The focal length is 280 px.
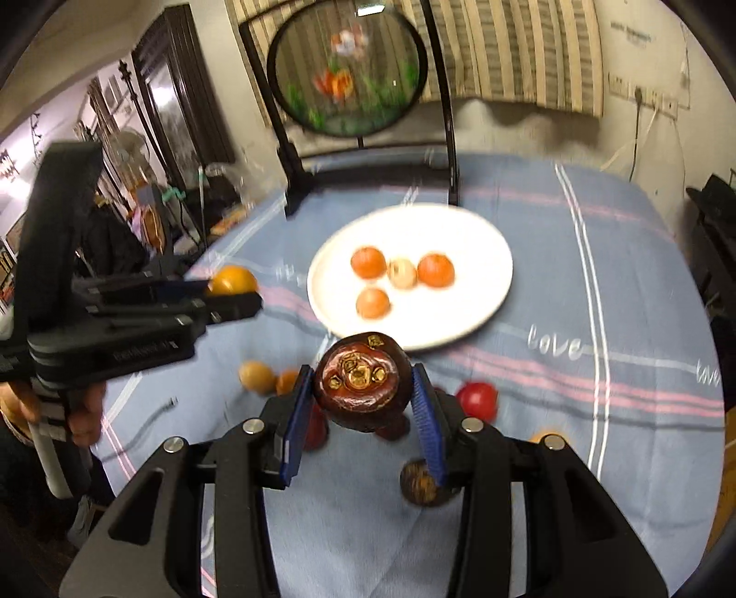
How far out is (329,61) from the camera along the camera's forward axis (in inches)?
14.12

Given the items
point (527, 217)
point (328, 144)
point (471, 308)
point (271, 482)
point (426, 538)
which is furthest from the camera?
point (328, 144)

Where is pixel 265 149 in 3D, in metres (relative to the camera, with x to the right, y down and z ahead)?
(-0.555, -0.846, 1.354)

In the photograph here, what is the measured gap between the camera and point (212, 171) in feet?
3.40

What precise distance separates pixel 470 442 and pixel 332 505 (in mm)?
198

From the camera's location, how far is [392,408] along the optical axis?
0.336ft

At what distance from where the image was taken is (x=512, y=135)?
2.742ft

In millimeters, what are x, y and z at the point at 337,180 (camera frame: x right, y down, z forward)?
(-57, -253, 556)

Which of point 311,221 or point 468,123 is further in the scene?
point 468,123

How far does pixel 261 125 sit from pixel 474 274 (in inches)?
57.46

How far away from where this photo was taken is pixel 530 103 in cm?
69.6

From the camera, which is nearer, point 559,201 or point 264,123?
point 559,201

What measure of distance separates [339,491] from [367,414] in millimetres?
166

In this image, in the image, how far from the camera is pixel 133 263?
4.730ft

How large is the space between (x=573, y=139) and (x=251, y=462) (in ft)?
3.98

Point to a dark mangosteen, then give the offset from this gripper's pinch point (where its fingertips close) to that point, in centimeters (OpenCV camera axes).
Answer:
(362, 380), offset (-0.2, -0.6, -2.3)

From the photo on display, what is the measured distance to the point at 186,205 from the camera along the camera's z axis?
60.83 inches

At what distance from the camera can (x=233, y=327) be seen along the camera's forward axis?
0.37 metres
